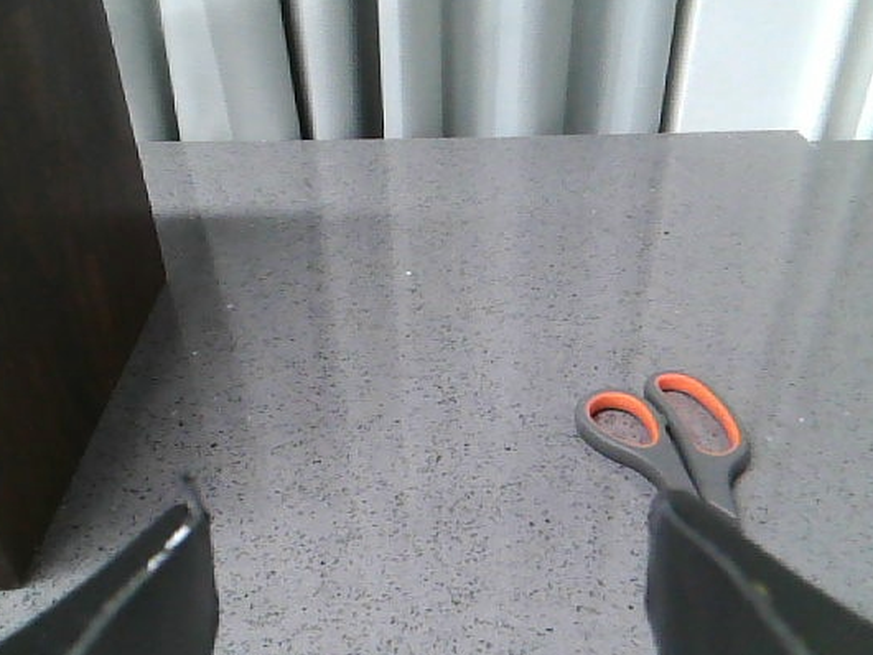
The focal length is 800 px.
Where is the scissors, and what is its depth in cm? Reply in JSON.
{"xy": [672, 461], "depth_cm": 37.6}
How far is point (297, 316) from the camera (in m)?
0.499
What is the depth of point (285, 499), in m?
0.373
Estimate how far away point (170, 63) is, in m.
0.703
